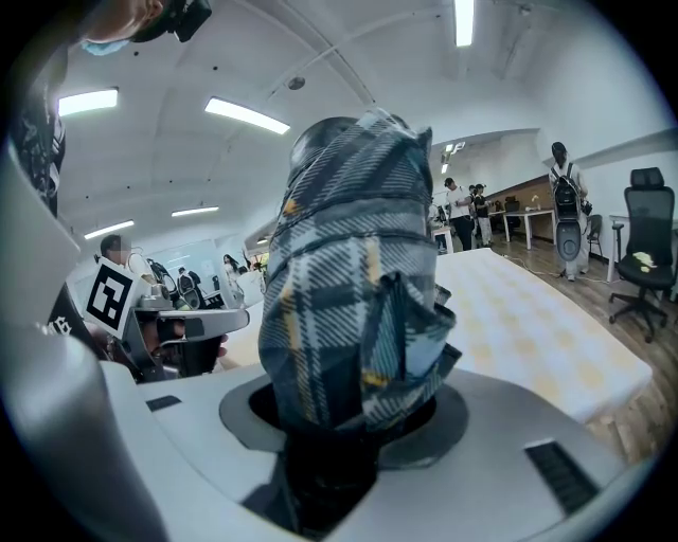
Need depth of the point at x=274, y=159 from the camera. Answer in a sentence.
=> The scene depth at the point at x=274, y=159 is 2.75 m.
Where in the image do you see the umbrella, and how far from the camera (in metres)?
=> x=355, y=275, 0.05 m
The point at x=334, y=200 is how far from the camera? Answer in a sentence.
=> Measured from the camera, the point at x=334, y=200 is 0.05 m away.
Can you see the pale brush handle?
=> Nope.
